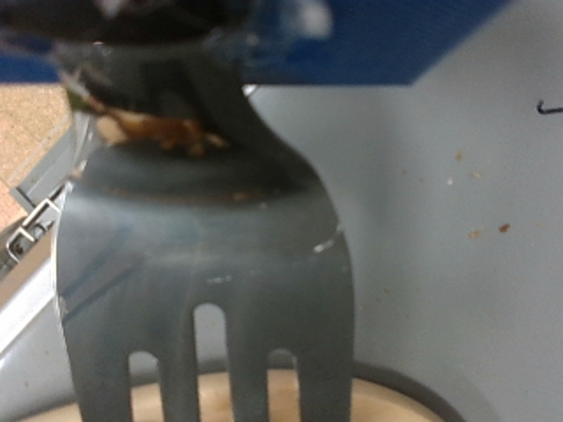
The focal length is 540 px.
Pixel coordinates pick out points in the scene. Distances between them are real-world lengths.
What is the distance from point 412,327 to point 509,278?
0.032 m

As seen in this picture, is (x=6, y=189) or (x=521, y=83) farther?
(x=6, y=189)

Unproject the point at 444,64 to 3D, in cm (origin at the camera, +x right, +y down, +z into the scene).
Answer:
(4.2, -3.9, 14.7)

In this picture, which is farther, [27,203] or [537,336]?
[27,203]

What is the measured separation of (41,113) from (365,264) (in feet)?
1.041

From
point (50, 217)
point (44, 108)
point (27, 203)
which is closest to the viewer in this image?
point (50, 217)

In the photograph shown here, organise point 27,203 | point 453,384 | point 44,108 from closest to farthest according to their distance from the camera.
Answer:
1. point 453,384
2. point 27,203
3. point 44,108

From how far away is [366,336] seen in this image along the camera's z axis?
0.166 m

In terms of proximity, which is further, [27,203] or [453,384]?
[27,203]

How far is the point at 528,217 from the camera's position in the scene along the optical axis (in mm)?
158

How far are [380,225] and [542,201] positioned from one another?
0.047 m

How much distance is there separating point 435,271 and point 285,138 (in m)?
0.060

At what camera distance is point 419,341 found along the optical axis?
0.167m

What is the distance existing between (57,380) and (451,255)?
126 millimetres

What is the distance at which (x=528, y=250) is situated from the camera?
160 millimetres

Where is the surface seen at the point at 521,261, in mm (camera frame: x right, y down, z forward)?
(69, 16, 161)

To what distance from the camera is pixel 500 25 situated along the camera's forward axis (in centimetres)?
14.5

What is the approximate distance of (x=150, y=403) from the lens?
15.1cm

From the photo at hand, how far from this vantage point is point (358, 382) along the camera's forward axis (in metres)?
0.158

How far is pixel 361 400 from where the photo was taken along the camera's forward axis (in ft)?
0.504

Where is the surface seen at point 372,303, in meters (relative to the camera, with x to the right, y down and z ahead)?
(0.025, 0.029, 0.164)

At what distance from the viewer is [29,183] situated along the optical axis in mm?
334
